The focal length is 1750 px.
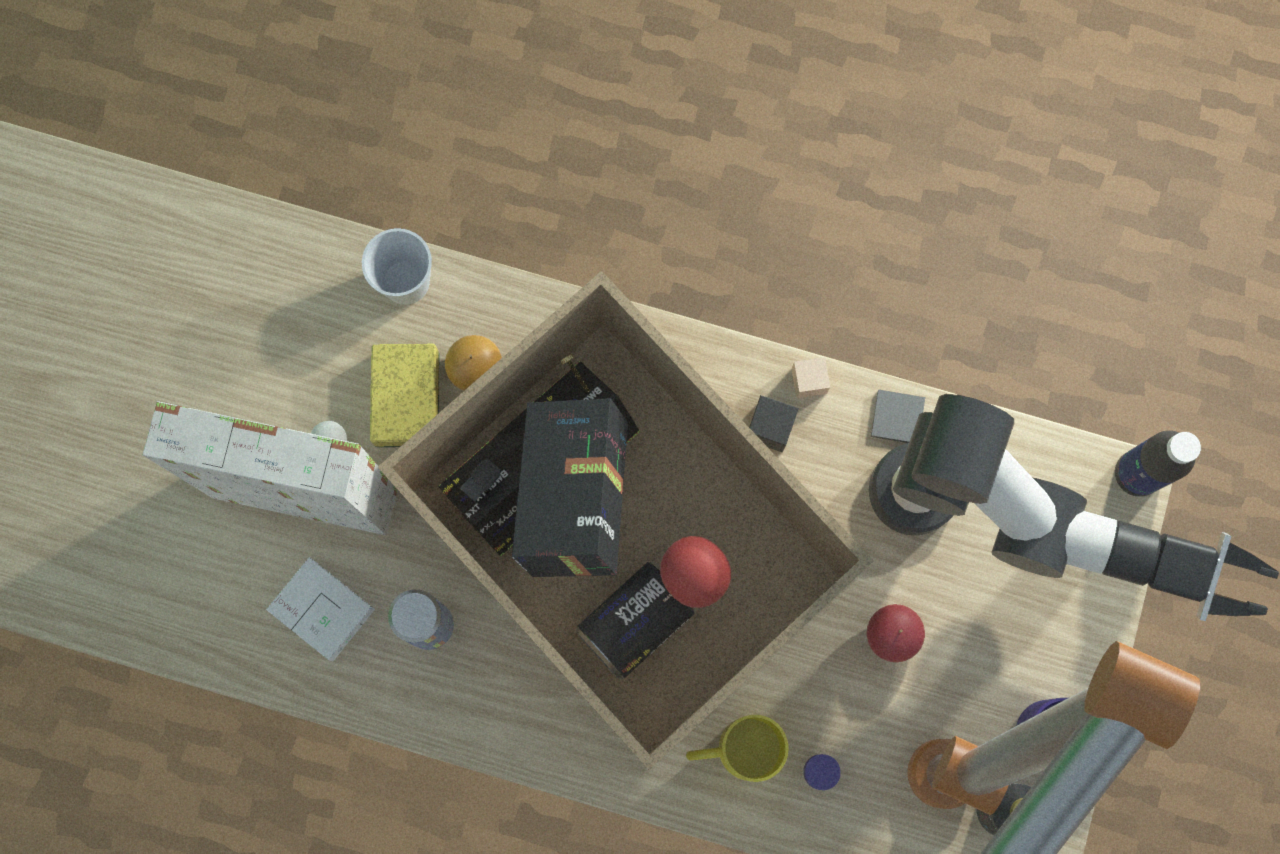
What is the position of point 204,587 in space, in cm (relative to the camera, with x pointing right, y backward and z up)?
(-46.9, -188.3, -17.3)

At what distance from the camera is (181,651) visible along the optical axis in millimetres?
1870

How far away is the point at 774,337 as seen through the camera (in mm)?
2842

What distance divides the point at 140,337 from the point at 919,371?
1349 millimetres

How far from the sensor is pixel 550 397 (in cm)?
184.9

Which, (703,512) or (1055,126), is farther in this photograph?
(1055,126)

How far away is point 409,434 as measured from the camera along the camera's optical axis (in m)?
1.878

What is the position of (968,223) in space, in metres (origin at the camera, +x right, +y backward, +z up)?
(0.541, -2.879, 0.335)

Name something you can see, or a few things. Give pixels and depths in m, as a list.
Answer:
- cup (398, 265): 1.946 m
- mug (749, 748): 1.850 m

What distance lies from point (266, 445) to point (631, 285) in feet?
4.255

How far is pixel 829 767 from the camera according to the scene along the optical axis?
183.0 cm

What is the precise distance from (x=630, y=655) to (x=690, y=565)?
12.7cm

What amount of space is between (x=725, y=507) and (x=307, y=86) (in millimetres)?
1376

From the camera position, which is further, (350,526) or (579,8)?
(579,8)

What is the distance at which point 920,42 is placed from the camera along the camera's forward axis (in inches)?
115.66

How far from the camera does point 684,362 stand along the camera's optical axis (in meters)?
1.757

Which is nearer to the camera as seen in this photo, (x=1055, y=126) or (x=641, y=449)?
(x=641, y=449)

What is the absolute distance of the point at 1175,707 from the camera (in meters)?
1.185
